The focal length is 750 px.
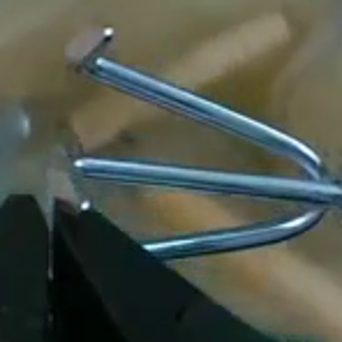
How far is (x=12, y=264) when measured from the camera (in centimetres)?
8.1

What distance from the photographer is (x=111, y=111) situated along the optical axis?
10.76 inches

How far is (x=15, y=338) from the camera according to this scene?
66 millimetres

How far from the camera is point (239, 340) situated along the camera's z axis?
70 mm

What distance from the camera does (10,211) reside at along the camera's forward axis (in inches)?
3.90
